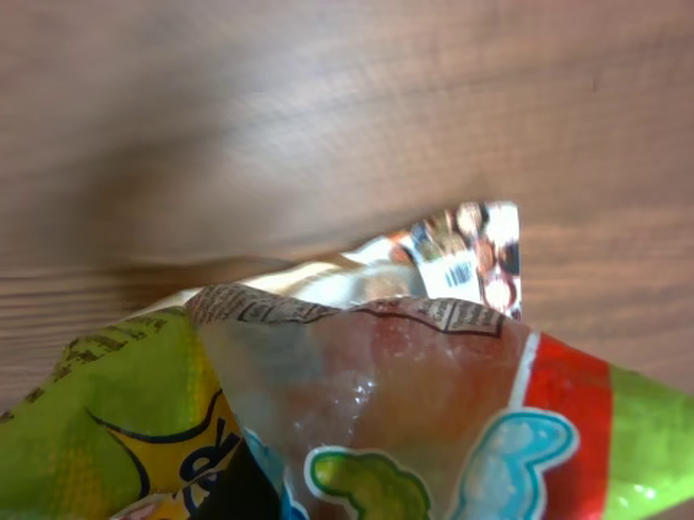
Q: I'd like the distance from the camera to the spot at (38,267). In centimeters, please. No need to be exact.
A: That's 24 centimeters.
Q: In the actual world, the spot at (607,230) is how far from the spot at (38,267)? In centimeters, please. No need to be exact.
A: 34 centimeters
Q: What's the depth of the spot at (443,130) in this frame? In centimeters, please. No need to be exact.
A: 27 centimeters or so.
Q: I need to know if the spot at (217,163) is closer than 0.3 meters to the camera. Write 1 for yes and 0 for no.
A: 1
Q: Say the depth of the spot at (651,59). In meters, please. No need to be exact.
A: Depth: 0.30 meters.
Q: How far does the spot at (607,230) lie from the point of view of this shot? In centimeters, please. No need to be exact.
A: Depth: 32 centimeters.
